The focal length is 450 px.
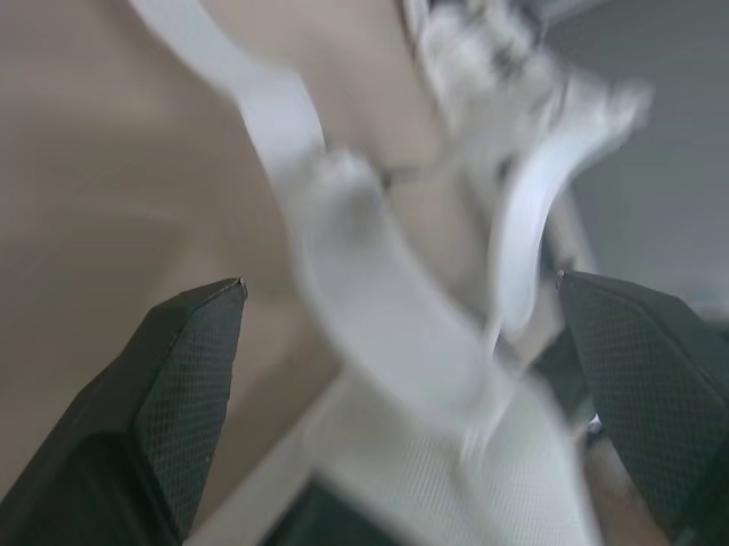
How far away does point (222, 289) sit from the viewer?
0.09 metres

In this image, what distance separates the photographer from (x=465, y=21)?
0.951ft

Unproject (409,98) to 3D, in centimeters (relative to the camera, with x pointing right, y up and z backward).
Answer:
(3.0, 11.8, -30.6)

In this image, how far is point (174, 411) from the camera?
0.07m

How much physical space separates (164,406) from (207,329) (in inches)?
0.74

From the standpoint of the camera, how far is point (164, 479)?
0.06 metres

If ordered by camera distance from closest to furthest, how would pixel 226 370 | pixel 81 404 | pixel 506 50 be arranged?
1. pixel 81 404
2. pixel 226 370
3. pixel 506 50

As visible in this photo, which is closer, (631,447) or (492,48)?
(631,447)

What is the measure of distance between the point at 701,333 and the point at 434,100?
280mm

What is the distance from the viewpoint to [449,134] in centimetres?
32.4

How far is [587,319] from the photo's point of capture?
0.09m

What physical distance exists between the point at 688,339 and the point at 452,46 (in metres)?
0.28

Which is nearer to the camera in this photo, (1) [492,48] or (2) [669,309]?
(2) [669,309]

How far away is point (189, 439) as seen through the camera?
0.228 feet

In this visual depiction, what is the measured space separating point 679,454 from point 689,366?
0.01 m

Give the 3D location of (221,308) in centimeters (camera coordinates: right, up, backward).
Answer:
(-2.8, -0.7, -8.7)

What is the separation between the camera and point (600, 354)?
84 millimetres

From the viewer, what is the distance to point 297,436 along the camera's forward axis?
13.8 cm

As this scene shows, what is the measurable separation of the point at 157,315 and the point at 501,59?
0.29 m

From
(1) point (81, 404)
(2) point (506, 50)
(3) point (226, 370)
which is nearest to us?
(1) point (81, 404)

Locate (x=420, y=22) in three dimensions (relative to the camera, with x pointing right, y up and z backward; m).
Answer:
(0.036, 0.164, -0.295)

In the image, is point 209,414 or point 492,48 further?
point 492,48
